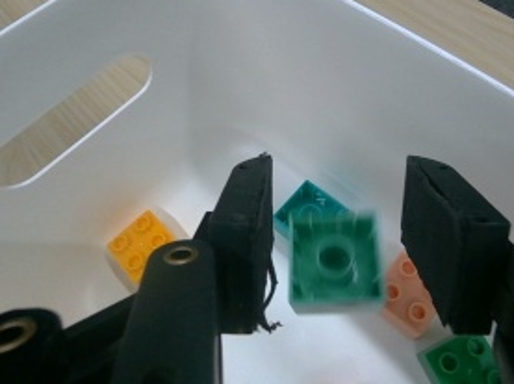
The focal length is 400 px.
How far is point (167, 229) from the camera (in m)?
0.24
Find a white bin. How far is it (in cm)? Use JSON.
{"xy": [192, 23], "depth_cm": 19.2}
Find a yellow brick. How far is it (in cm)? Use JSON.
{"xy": [140, 245], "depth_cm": 23.2}
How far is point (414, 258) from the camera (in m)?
0.09
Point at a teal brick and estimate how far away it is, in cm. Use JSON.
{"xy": [314, 204], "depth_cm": 23.5}
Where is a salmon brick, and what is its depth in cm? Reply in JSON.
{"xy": [407, 294], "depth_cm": 21.2}
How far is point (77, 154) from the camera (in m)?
0.19
